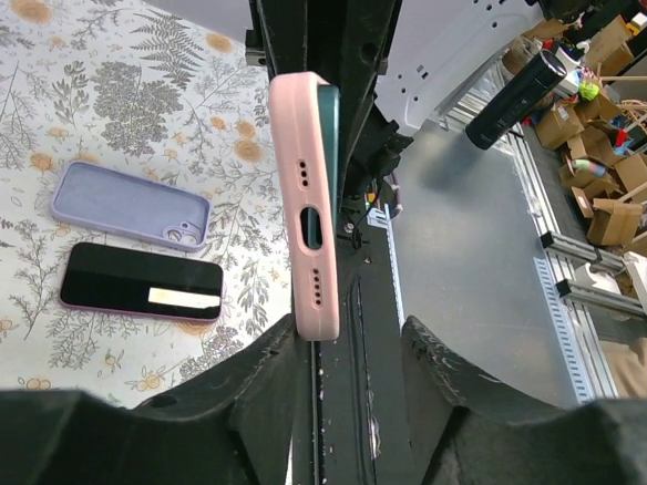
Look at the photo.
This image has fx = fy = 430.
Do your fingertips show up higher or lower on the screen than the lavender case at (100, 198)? In the camera image, the fingertips appear lower than the lavender case at (100, 198).
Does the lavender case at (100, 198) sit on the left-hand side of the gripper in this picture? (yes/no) Yes
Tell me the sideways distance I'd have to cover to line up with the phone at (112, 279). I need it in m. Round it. Best guess: 0.24m to the left.
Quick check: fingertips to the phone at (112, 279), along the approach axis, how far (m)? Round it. The phone at (112, 279): 0.18m.
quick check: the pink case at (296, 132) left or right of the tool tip Left, no doubt.
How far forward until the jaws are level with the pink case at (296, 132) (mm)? The pink case at (296, 132): 11mm.
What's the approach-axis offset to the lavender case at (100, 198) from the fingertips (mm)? I'd say 269mm.
